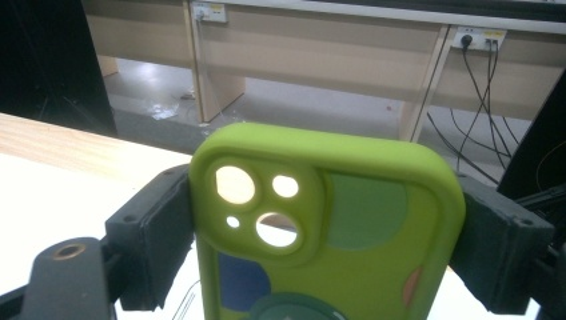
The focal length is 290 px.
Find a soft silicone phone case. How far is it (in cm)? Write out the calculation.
Position in the image: (329, 216)
Opposite edges: (195, 222), (462, 222)
Apparent size = 462 − 195 = 267 px
Physical size ≈ 7.7 cm
Depth = focal length × physical size ÷ apparent size = 290 × 7.7 ÷ 267 = 8.4 cm
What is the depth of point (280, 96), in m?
2.108
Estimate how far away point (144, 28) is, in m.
1.519
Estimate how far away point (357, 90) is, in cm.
140.8
